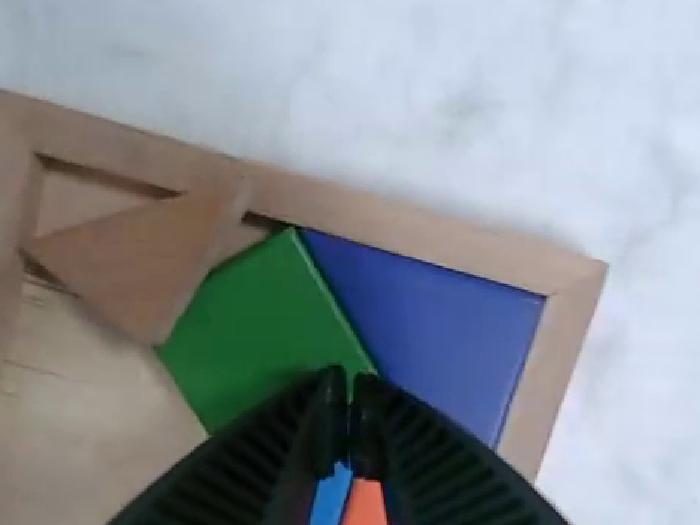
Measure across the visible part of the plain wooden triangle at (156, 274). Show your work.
True size: about 2.3 cm
Edge pixels: (134, 209), (173, 323)
Size in pixels = sqrt((173 - 134)^2 + (323 - 209)^2) = 120 px
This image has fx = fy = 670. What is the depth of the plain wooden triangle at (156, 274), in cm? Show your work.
Distance from the camera = focal length * true size / size in pixels = 670 * 2.3 / 120 = 12.8 cm
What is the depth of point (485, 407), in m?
0.13
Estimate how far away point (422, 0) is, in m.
0.12
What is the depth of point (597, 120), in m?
0.13
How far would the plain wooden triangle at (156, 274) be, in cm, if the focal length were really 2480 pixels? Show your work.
Distance from the camera = focal length * true size / size in pixels = 2480 * 2.3 / 120 = 47.5 cm
